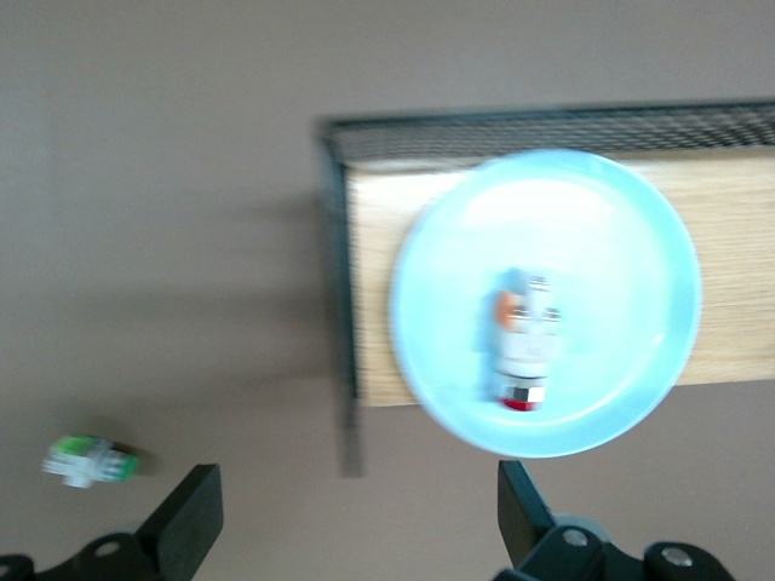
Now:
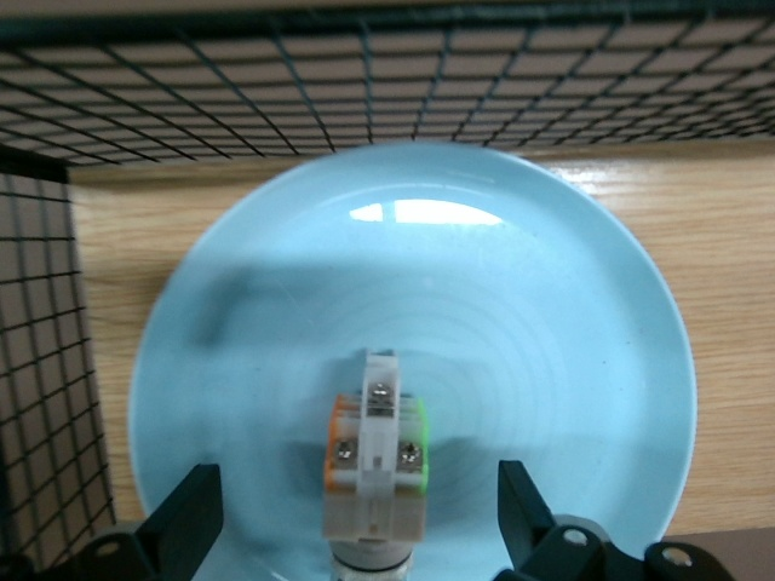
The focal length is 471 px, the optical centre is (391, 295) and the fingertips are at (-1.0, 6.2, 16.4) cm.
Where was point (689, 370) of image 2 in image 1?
[697, 278]
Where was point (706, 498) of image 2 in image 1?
[704, 362]
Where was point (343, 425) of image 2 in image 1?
[514, 298]
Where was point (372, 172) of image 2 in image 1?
[527, 168]
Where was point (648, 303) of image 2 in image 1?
[674, 241]
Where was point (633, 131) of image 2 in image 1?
[665, 142]
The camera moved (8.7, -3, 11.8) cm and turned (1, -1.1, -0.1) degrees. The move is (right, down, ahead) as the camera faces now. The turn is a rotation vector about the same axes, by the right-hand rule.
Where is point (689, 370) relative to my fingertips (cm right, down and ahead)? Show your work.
Same point in image 1: (697, 278)
Lens distortion: small
Corrected for the turn = (697, 278) rotated by (-1, 1.1, 0.1) degrees = (710, 287)
Disparity in y = 287 - 370 = -83 px
Pixels from centre = 287 - 295 = -8 px
Depth = (focal length * move down - pixels from centre * move ahead) / disparity = (471 * (-3) - (-8) * 11.8) / (-83) = (-1413 - (-94.4)) / (-83) = -1318.6 / (-83) = 15.9 cm
Right of the camera ~ 10.2 cm
Down from the camera ~ 2.6 cm
From the fingertips = (right, down, depth) - fingertips = (10.2, 2.6, 15.9) - (-1.0, 6.2, 16.4) = (11.2, -3.6, -0.5) cm
Between the fingers? no
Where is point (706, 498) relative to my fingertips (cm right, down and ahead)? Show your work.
Same point in image 1: (704, 362)
Lens distortion: small
Corrected for the turn = (704, 362) rotated by (-1, 1.1, 0.1) degrees = (718, 372)
Disparity in y = 372 - 498 = -126 px
Pixels from centre = 372 - 295 = 77 px
Depth = (focal length * move down - pixels from centre * move ahead) / disparity = (471 * (-3) - 77 * 11.8) / (-126) = (-1413 - 908.6) / (-126) = -2321.6 / (-126) = 18.4 cm
Right of the camera ~ 12.5 cm
Down from the camera ~ 8.0 cm
From the fingertips = (right, down, depth) - fingertips = (12.5, 8.0, 18.4) - (-1.0, 6.2, 16.4) = (13.5, 1.8, 2.0) cm
Between the fingers? no
